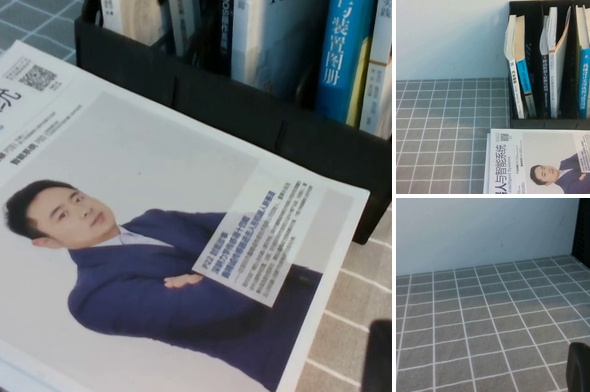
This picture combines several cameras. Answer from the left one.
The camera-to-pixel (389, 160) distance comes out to 341 millimetres.
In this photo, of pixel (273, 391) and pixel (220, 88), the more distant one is pixel (220, 88).
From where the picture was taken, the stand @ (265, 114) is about 362 millimetres away.
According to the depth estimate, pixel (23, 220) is 317 millimetres from the camera.
